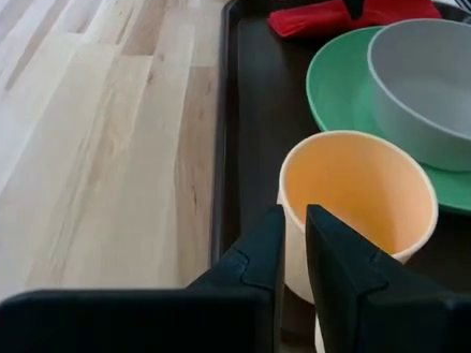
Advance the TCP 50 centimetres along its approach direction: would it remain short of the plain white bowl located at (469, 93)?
nope
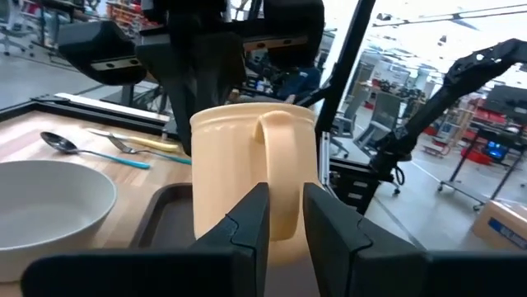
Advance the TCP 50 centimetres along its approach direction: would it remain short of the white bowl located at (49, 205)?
nope
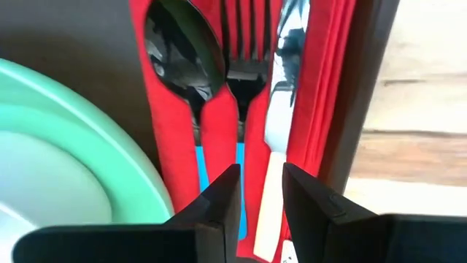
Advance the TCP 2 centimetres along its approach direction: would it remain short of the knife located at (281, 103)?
yep
